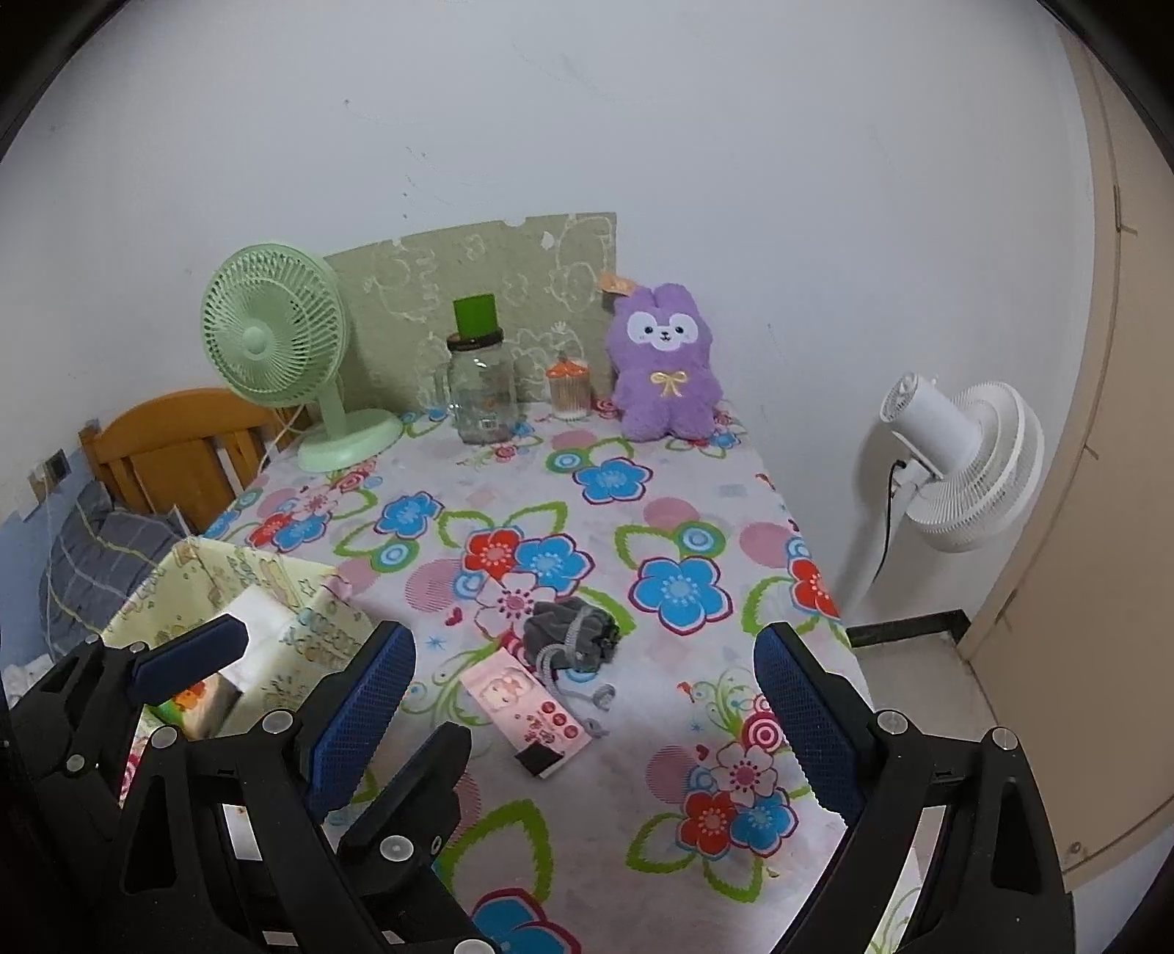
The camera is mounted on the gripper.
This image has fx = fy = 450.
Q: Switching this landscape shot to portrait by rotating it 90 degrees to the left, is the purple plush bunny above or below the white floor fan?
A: below
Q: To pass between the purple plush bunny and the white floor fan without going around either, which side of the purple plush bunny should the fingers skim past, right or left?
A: right
